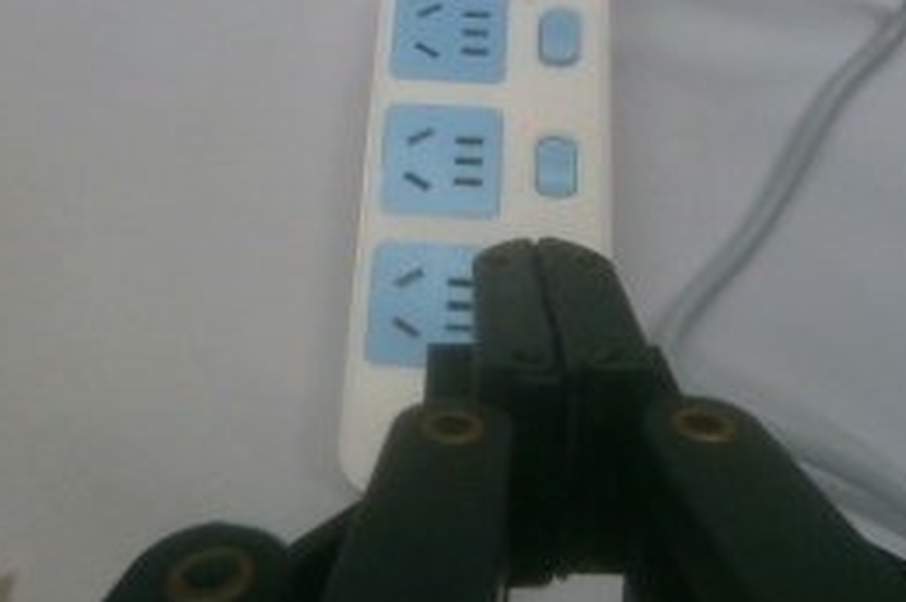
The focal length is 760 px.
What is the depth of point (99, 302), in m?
0.234
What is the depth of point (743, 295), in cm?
23.8
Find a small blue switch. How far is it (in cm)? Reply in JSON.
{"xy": [554, 152], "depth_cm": 21.9}
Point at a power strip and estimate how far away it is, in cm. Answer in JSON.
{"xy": [487, 138], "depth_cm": 22.0}
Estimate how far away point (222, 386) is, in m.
0.228
